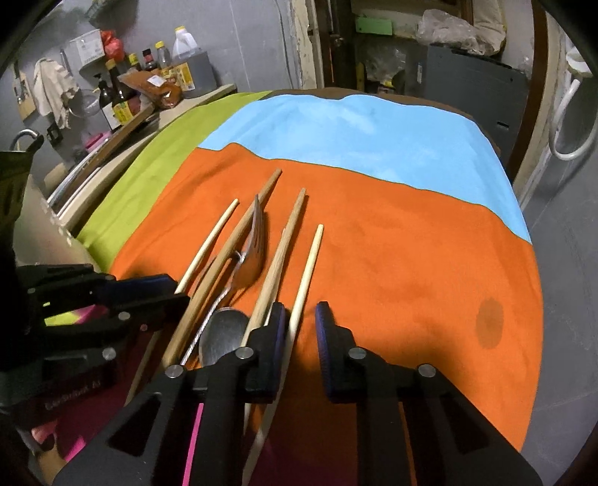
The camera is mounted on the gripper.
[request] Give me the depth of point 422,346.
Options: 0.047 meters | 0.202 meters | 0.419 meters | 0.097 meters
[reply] 0.097 meters
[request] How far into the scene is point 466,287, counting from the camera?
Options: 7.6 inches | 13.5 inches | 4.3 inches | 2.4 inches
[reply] 4.3 inches
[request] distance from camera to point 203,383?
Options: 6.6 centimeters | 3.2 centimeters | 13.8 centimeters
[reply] 6.6 centimeters
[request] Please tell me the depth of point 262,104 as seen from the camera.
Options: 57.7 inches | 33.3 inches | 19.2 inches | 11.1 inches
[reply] 11.1 inches
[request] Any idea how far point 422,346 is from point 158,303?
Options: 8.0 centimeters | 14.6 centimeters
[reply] 14.6 centimeters
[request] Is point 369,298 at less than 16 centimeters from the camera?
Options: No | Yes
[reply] Yes
